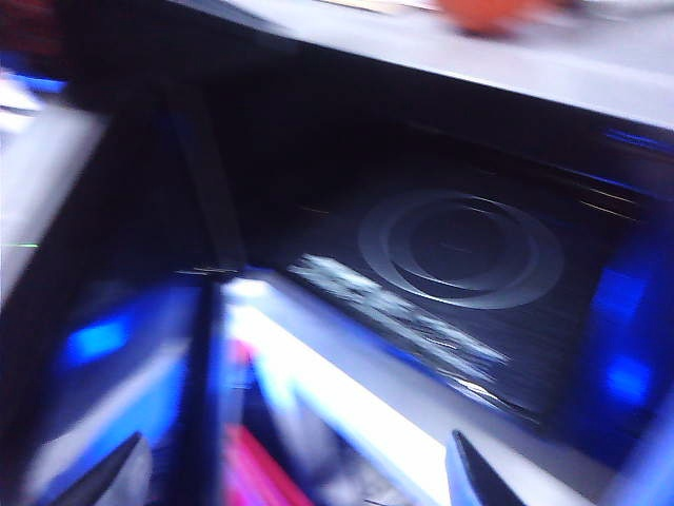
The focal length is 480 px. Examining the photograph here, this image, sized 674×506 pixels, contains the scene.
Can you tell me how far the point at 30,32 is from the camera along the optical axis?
0.555ft

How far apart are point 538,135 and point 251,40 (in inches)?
4.94

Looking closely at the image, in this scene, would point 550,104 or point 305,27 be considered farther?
point 305,27

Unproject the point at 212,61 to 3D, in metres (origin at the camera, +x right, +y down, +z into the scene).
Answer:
(-0.056, -0.081, 0.205)

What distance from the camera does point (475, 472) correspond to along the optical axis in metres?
0.085

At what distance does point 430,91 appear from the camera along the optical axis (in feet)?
0.706

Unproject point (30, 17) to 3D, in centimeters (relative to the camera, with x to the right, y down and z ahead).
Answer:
(-10.9, -8.1, 16.6)

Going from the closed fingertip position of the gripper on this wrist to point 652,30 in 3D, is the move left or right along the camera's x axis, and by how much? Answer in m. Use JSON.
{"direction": "right", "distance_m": 0.158}

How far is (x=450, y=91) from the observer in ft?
0.685

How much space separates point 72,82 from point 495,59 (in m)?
0.178

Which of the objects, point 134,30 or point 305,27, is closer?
point 134,30

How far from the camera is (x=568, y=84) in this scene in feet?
0.625

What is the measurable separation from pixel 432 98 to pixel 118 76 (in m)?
0.135

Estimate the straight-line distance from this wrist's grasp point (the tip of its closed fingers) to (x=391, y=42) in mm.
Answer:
200

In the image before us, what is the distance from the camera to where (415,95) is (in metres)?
0.222

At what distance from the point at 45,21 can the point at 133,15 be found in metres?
0.032

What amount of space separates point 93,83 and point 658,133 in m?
0.216

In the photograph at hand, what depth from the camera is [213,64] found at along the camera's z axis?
206mm

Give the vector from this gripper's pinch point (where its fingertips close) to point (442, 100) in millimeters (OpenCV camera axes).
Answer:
(53, -104, 118)

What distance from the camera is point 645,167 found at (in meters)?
0.176

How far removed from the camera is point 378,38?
24.1 centimetres

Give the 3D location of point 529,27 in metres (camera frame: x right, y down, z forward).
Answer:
(0.092, -0.111, 0.239)

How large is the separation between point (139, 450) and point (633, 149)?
0.598 ft
